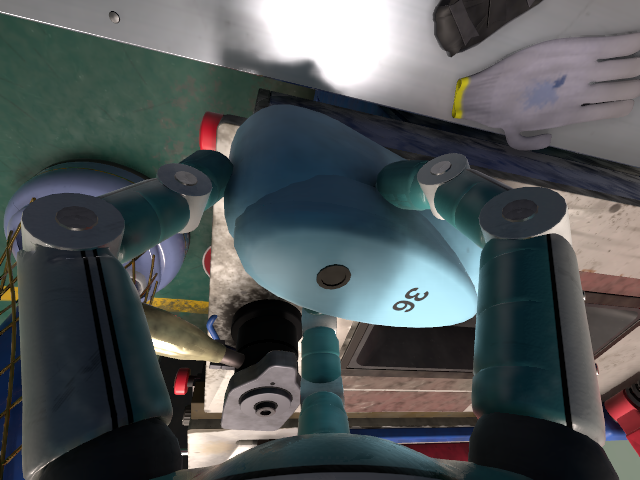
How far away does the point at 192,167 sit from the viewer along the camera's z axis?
10.1cm

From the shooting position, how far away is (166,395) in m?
0.055

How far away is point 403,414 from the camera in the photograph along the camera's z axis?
51.4 cm

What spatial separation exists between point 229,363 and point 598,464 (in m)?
0.248

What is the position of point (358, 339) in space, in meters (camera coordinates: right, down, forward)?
(0.043, 0.111, 0.345)

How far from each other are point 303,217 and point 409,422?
550 millimetres

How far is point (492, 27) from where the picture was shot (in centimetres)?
26.5

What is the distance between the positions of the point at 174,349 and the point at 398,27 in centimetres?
31.8

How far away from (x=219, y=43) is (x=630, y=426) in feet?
2.470

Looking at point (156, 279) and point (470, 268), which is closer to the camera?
point (470, 268)

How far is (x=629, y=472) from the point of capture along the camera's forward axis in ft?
4.049

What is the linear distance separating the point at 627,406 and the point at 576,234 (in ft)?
1.335

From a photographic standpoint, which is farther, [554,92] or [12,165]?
[12,165]

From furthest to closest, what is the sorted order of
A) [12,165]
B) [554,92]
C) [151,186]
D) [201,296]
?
[201,296], [12,165], [554,92], [151,186]

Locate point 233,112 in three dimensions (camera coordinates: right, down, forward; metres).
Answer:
(-0.297, -0.438, 1.059)

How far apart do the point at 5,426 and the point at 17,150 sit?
0.882 metres

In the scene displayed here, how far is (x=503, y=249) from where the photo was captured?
0.067 metres

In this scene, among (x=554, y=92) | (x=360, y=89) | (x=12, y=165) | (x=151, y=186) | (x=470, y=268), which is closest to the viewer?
(x=151, y=186)

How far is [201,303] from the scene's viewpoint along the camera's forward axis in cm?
159.3

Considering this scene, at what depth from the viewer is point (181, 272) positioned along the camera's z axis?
4.775ft

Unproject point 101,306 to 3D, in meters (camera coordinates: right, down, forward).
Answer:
(-0.040, 0.012, 0.056)

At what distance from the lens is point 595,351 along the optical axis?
42.4 cm

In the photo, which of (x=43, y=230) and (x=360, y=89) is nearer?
(x=43, y=230)
